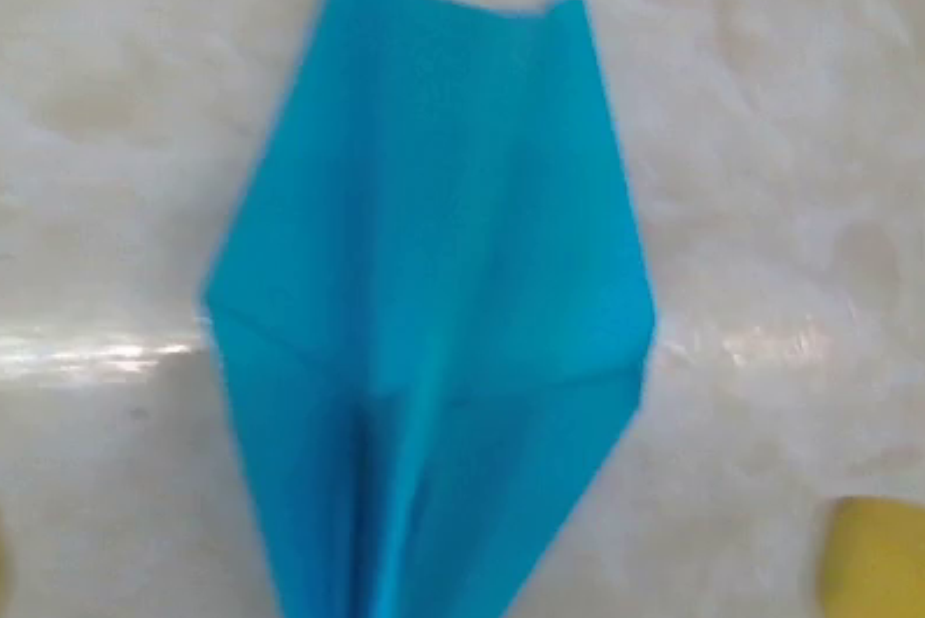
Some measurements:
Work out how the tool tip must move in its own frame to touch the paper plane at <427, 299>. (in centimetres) Right: 0.5 centimetres, down: 5.0 centimetres, forward: 12.6 centimetres
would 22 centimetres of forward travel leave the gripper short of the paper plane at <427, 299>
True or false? False
